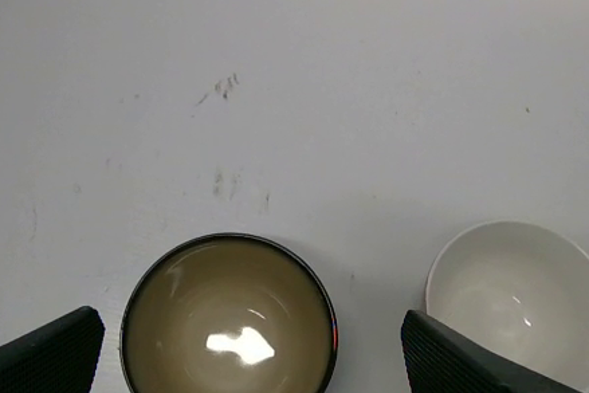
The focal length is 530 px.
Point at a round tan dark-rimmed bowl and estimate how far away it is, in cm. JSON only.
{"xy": [228, 330], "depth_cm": 34.8}
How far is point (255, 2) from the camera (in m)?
0.449
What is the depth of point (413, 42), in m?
0.439
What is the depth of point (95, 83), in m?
0.423
